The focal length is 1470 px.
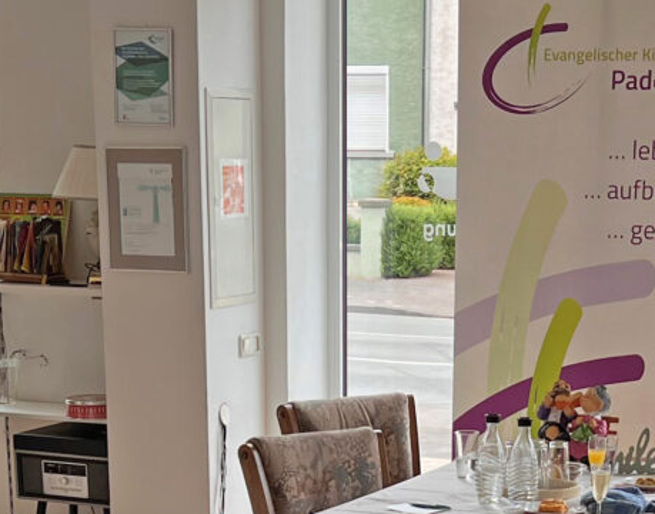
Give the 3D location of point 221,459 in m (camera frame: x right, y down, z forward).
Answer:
(-0.38, 0.73, 5.30)

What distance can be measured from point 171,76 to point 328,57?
0.85m

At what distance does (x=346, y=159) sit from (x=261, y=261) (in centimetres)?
57

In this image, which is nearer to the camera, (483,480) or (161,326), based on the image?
(483,480)

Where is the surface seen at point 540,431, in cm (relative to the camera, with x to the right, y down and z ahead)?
(66, 54, 458)

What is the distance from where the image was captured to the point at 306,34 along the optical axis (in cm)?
563

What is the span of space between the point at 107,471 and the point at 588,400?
1.84 meters

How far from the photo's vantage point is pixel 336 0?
5.72 metres

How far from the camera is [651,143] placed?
5.16 m

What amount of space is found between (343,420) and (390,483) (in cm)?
29

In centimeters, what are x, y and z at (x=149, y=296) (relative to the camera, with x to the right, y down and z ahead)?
(-64, 14, 522)

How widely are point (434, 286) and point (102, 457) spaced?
143cm

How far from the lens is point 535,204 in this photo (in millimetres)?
5289

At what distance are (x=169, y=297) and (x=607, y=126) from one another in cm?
164

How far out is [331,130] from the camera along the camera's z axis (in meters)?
5.78

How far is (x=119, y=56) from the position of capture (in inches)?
204

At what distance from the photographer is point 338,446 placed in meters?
4.75

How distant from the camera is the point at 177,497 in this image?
207 inches

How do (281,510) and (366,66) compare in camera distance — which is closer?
(281,510)

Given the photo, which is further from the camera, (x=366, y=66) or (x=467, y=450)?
(x=366, y=66)

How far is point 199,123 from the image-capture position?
5.09 metres
